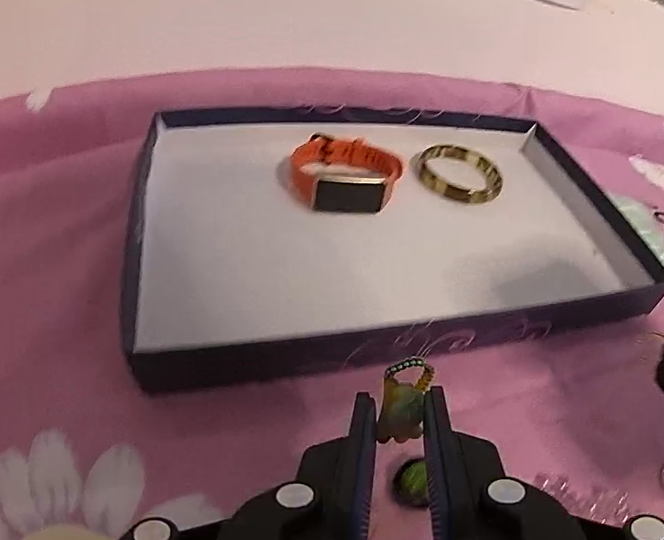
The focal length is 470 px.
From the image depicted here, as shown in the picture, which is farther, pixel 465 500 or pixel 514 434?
pixel 514 434

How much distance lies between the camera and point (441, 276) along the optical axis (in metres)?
0.25

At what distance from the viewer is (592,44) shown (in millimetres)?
395

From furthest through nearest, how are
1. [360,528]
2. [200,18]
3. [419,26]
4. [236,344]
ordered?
[419,26], [200,18], [236,344], [360,528]

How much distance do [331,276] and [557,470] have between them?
14.4cm

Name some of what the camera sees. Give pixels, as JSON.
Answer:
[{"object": "orange watch", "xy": [346, 173]}, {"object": "box", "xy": [148, 219]}, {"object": "small green-and-gold ring", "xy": [403, 402]}, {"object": "gold bangle", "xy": [459, 173]}]

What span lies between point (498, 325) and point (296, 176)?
5.57 inches

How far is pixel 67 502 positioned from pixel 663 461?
26.5cm

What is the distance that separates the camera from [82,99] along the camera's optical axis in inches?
12.19

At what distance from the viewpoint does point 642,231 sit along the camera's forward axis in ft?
1.05

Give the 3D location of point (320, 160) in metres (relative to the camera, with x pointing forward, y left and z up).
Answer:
(0.307, 0.009, 0.073)

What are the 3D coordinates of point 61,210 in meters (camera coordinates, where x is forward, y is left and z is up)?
(0.256, 0.170, 0.038)

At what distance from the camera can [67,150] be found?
318 mm

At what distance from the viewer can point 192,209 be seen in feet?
0.86

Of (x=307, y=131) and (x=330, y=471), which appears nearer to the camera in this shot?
(x=330, y=471)

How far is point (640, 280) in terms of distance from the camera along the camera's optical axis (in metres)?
0.25

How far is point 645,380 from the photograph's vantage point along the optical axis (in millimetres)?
209

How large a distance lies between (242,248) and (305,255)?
3.4cm
